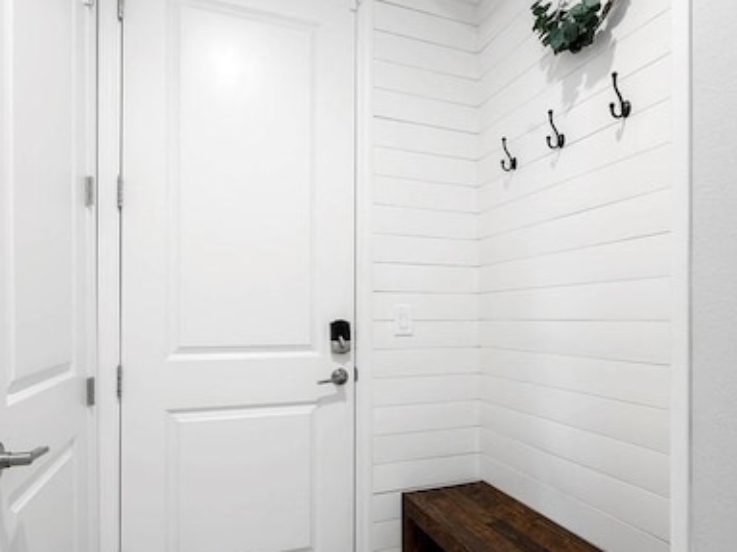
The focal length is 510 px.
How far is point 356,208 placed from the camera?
2051mm

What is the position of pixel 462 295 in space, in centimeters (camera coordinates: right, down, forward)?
(42, 9, 219)

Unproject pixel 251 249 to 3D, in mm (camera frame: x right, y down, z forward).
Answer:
(-423, -91, 1929)

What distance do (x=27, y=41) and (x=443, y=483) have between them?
195 cm

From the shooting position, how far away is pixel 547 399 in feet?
5.72

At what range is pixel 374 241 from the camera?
6.75 ft

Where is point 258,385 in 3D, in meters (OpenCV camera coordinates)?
(-0.40, 0.41, 1.89)

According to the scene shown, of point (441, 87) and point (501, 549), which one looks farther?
point (441, 87)

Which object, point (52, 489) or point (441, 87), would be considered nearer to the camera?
point (52, 489)

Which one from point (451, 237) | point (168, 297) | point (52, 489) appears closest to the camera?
point (52, 489)

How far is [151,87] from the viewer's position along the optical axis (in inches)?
73.5

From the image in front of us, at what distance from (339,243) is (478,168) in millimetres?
729

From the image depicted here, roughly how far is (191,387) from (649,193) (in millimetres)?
1597

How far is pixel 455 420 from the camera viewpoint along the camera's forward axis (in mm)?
2121

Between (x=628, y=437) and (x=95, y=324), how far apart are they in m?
1.71

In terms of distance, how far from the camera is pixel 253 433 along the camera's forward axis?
187cm

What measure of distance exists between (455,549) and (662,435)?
74 cm

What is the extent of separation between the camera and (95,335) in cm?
173

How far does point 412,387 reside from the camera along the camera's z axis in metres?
2.06

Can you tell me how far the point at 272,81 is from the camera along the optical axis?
6.56 feet

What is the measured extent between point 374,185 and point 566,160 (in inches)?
29.1

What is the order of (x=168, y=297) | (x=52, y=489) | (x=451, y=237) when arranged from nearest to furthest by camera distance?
(x=52, y=489)
(x=168, y=297)
(x=451, y=237)
